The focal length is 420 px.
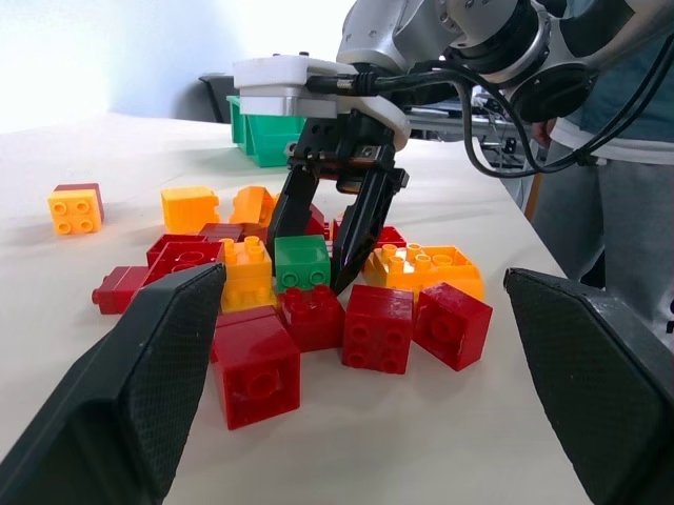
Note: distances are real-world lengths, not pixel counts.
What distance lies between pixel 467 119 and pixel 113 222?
0.944 ft

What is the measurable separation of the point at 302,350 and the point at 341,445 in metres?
0.054

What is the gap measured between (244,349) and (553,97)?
291mm

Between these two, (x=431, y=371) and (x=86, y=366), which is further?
(x=431, y=371)

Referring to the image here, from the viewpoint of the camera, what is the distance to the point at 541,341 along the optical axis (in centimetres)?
8.7

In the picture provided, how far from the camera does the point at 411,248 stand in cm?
23.8

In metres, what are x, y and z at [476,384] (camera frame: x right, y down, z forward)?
(0.064, 0.060, 0.189)

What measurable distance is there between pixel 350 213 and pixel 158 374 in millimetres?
180

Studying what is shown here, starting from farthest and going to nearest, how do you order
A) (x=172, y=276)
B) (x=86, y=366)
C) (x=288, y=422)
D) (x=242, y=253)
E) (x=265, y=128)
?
(x=265, y=128) → (x=242, y=253) → (x=288, y=422) → (x=172, y=276) → (x=86, y=366)

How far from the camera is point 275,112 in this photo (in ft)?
0.653

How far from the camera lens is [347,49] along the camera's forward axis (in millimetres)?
237

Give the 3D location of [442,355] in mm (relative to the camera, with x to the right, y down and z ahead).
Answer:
(51, 49, 200)

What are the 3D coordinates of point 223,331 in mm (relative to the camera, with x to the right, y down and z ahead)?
(-44, 31, 161)

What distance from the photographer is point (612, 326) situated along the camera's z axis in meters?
0.066

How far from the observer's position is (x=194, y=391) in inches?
3.21

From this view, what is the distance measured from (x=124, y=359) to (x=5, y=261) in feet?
0.914

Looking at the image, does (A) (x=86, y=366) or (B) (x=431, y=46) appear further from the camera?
(B) (x=431, y=46)

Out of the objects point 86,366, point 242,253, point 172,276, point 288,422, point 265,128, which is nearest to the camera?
point 86,366

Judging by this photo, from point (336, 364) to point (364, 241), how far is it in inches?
2.97

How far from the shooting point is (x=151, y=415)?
6.3cm

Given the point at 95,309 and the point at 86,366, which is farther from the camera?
the point at 95,309

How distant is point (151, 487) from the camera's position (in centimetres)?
6.5

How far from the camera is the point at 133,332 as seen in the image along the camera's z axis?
0.065 metres
